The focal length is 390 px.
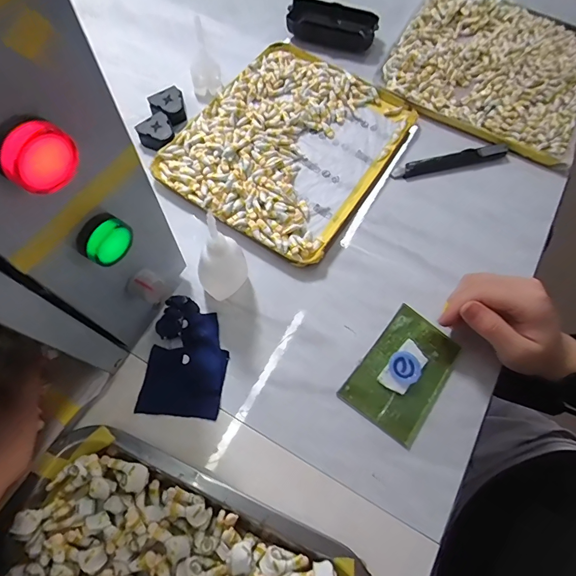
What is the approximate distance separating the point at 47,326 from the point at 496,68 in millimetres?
541

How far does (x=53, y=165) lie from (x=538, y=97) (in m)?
0.518

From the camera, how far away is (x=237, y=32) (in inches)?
19.33

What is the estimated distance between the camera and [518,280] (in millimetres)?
309

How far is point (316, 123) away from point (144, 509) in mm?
398

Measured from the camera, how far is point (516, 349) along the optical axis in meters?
0.300

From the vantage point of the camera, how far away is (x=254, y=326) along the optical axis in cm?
35.0

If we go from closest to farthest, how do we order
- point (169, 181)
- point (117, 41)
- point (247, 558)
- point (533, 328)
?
point (247, 558) → point (533, 328) → point (169, 181) → point (117, 41)

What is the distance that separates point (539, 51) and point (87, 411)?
2.057 ft

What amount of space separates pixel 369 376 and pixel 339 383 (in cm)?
2.6

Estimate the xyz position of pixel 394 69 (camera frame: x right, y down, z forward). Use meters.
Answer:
(0.125, -0.257, 0.454)

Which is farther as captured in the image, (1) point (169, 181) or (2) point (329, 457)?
(1) point (169, 181)

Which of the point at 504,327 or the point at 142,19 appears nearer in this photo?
the point at 504,327

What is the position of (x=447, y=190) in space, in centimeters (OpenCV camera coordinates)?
(17.2, -10.4, 41.5)

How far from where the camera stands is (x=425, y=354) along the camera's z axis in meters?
0.343

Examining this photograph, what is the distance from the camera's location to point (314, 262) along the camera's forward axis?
0.361 meters

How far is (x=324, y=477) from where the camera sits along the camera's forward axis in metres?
0.307

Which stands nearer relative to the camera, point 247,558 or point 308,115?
point 247,558

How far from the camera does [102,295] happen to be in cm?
26.2

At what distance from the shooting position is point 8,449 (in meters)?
0.257

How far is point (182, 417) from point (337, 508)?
142 mm

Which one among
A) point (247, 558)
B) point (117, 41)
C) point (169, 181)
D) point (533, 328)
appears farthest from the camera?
point (117, 41)

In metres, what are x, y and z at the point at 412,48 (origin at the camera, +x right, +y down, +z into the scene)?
(0.149, -0.288, 0.462)
